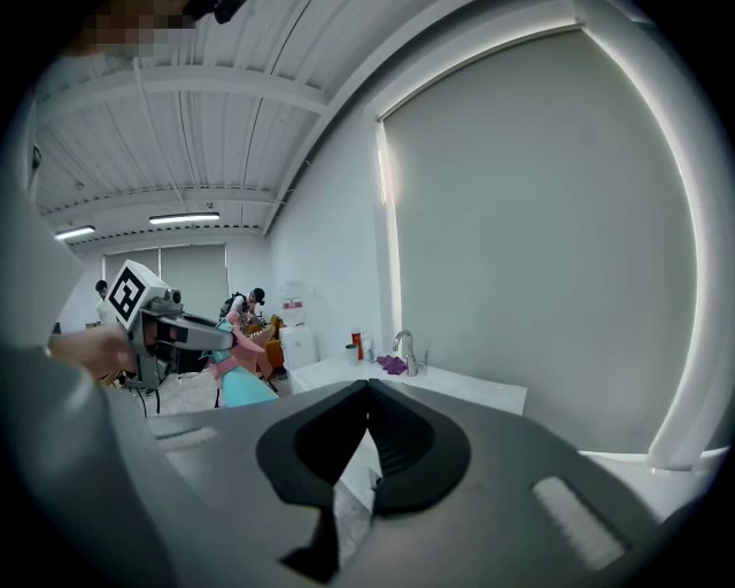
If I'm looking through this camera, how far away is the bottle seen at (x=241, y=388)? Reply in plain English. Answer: I'd say 19 centimetres.
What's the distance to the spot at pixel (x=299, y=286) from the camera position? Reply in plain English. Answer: Looks like 173 centimetres.
